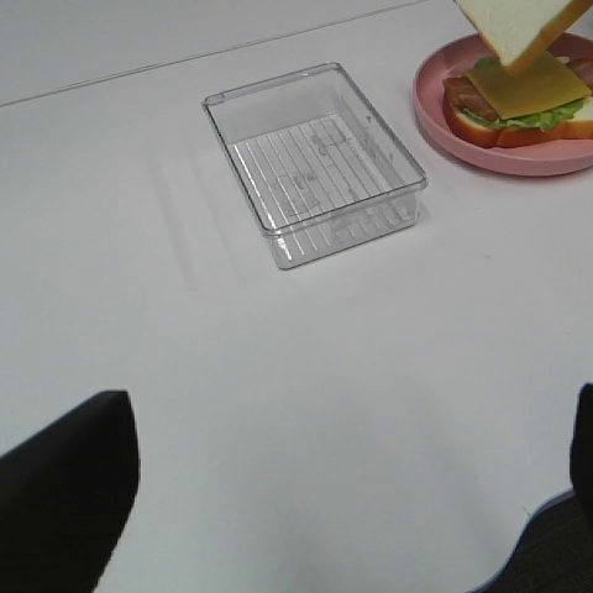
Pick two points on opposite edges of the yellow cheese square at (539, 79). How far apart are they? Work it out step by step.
True size ≈ 9.1 cm
Edges: (480, 92), (573, 73)
Size in pixels = √((573 - 480)² + (92 - 73)²) = 95 px
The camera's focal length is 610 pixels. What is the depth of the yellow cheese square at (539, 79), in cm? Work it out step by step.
Distance from the camera = focal length × true size / size in pixels = 610 × 9.1 / 95 = 58.4 cm
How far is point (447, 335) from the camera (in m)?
0.427
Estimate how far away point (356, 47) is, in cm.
68.5
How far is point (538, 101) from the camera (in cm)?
54.5
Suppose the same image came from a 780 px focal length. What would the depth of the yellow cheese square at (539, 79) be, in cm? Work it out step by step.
Distance from the camera = focal length × true size / size in pixels = 780 × 9.1 / 95 = 74.7 cm
